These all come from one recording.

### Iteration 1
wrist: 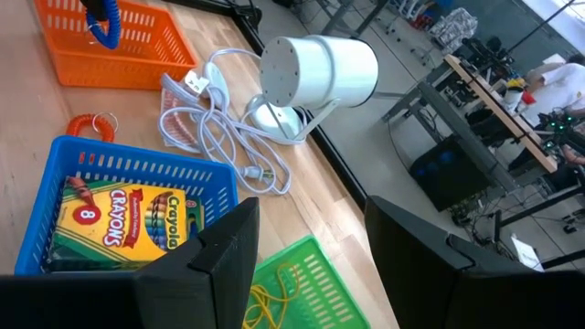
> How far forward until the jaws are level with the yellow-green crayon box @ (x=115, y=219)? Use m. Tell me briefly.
Something like 0.112 m.

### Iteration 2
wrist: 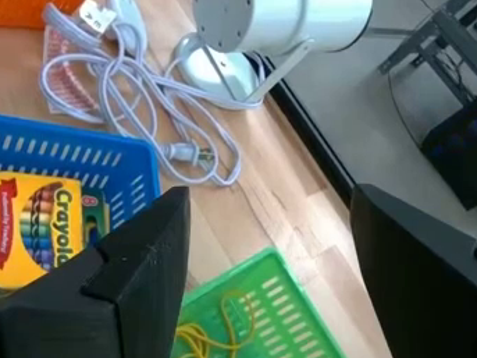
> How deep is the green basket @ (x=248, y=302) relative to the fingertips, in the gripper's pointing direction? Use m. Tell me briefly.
About 0.175 m along the axis.
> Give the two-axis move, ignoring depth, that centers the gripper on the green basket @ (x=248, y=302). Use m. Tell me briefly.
Move the gripper 0.005 m left and 0.179 m down.

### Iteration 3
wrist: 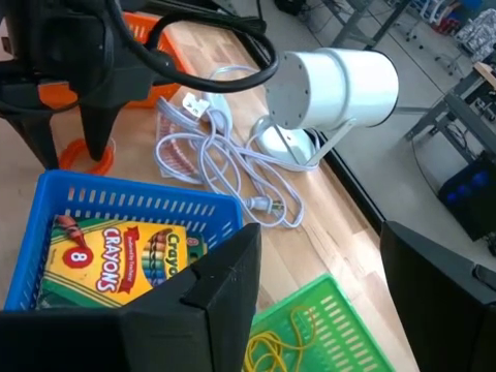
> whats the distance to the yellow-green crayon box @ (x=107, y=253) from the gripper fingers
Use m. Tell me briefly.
About 0.206 m from the yellow-green crayon box @ (x=107, y=253).

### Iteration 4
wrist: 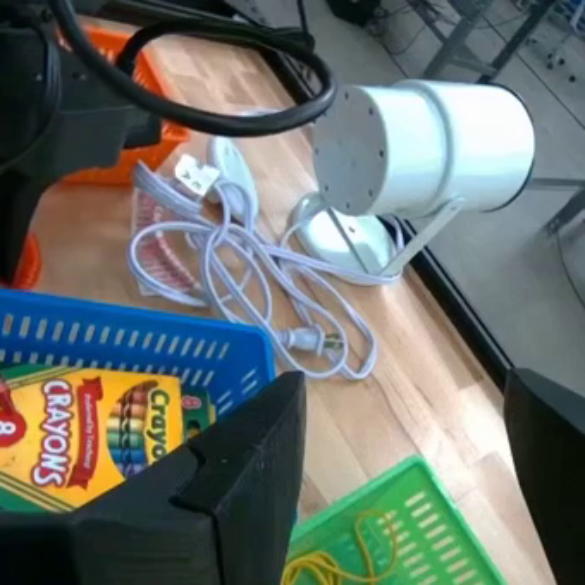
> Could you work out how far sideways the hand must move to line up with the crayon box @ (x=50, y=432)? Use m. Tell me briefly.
Estimate: 0.149 m left.
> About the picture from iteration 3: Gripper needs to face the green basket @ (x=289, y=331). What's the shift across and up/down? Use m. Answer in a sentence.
Move 0.019 m left and 0.193 m down to align with the green basket @ (x=289, y=331).
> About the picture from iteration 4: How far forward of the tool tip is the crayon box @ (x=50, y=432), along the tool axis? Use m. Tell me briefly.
It's 0.112 m.
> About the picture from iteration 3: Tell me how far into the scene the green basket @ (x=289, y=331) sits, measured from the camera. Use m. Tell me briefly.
Estimated at 0.328 m.
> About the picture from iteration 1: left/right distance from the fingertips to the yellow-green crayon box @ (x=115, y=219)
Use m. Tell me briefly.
Maybe 0.153 m left.
